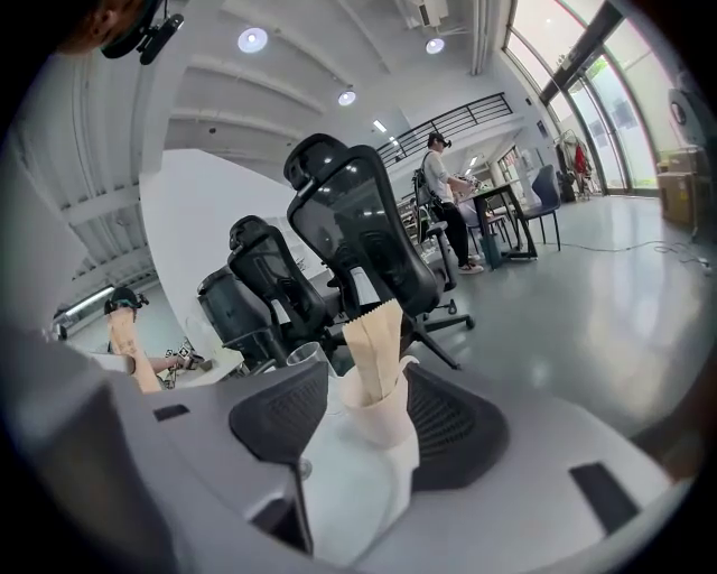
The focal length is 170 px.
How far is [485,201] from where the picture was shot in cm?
142.6

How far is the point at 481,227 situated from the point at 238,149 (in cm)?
683.1

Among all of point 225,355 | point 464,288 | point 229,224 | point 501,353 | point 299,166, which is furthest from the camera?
point 229,224

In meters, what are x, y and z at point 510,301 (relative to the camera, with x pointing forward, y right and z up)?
(0.947, 1.003, -0.129)

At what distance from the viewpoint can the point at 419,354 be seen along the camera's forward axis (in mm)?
895

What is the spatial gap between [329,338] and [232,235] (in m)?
0.936

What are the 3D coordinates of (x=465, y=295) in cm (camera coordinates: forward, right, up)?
(132.3, 86.6, -11.2)

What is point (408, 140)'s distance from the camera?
4.353m

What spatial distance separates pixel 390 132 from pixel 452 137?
1.990 m

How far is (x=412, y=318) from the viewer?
63.8 cm

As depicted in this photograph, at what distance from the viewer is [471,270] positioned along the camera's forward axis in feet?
5.348

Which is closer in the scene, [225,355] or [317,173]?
[317,173]

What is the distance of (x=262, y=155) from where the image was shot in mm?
4616

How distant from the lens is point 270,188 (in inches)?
117.61

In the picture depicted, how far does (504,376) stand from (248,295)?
156.9cm

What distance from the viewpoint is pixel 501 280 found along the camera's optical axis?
122.5cm

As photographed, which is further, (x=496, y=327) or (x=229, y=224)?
(x=229, y=224)
